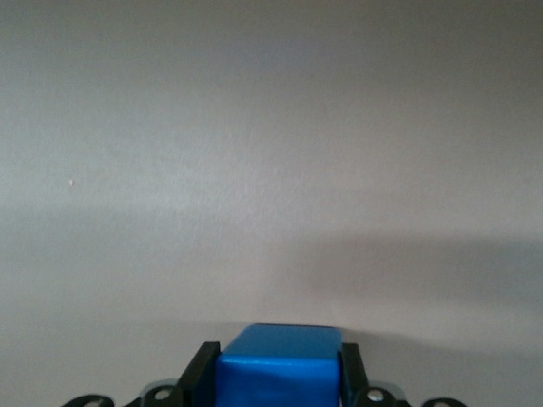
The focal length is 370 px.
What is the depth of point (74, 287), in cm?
20.0
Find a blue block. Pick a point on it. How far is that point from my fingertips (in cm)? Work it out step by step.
Where the fingertips would meet: at (282, 363), depth ≈ 16.4 cm
Blue block: at (278, 373), depth ≈ 13.7 cm
Forward = object depth − fingertip depth = 13.7 − 16.4 = -2.7 cm
Right of the fingertips ≈ 0.0 cm
Down from the fingertips ≈ -0.6 cm
Straight-line distance = √(forward² + right² + down²) = √((-2.7)² + 0.0² + (-0.6)²) = 2.8 cm
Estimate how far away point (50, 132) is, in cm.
20.0
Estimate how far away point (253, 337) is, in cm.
16.4
